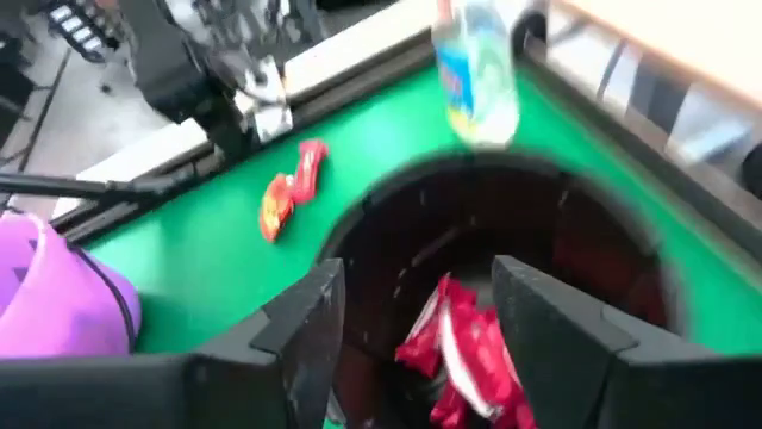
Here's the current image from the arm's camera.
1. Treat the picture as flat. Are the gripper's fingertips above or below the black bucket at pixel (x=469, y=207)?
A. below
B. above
A
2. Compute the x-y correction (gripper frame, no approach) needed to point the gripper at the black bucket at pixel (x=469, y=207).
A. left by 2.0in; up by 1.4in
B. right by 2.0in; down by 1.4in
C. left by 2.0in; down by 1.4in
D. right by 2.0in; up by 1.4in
B
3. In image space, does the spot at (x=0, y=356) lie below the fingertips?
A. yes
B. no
A
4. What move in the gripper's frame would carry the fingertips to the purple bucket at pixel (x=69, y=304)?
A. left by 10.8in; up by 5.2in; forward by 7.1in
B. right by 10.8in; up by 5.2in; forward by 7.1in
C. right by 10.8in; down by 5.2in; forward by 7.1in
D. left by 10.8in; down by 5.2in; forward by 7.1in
D
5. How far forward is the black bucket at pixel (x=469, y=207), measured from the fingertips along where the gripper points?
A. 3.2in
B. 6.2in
B
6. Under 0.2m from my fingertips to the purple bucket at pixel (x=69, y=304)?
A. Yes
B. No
B
